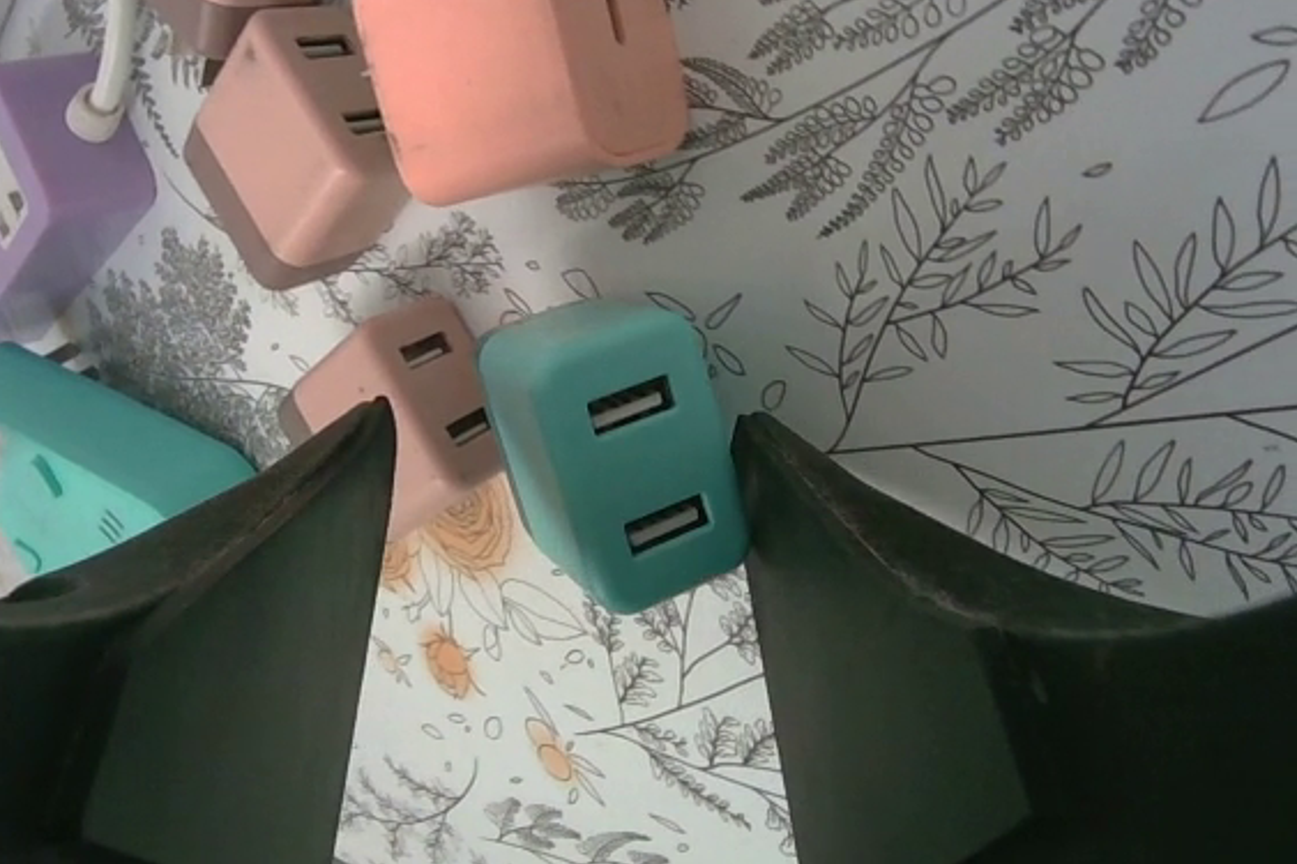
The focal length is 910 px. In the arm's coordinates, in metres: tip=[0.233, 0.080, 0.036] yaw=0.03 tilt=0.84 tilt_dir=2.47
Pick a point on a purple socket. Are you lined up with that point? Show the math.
Purple socket: pixel (5, 203)
Going straight down, the gripper lands at: (563, 428)
Error right in the picture ≈ -0.206 m
Error up in the picture ≈ 0.006 m
Picture right, in the arm's axes = (cos(yaw), sin(yaw)) = (cos(0.03), sin(0.03)) = (1.000, 0.030)
Picture up, in the arm's axes = (-sin(yaw), cos(yaw)) = (-0.030, 1.000)
Move = error right * picture right + error up * picture up = -0.206 * (1.000, 0.030) + 0.006 * (-0.030, 1.000) = (-0.206, 0.000) m
Goal = tip + move = (0.233, 0.080) + (-0.206, 0.000) = (0.027, 0.080) m
Length of the move = sqrt((-0.206)^2 + 0.000^2) = 0.206 m
Lined up (within 0.02 m)? 0.206 >= 0.02, so no
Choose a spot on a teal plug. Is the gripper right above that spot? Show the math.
Teal plug: pixel (616, 457)
Going straight down, the gripper lands at: (563, 428)
Error right in the picture ≈ 0.017 m
Error up in the picture ≈ 0.003 m
Picture right, in the arm's axes = (cos(yaw), sin(yaw)) = (cos(0.03), sin(0.03)) = (1.000, 0.030)
Picture up, in the arm's axes = (-sin(yaw), cos(yaw)) = (-0.030, 1.000)
Move = error right * picture right + error up * picture up = 0.017 * (1.000, 0.030) + 0.003 * (-0.030, 1.000) = (0.017, 0.004) m
Goal = tip + move = (0.233, 0.080) + (0.017, 0.004) = (0.250, 0.084) m
Length of the move = sqrt(0.017^2 + 0.004^2) = 0.017 m
Lined up (within 0.02 m)? 0.017 < 0.02, so yes
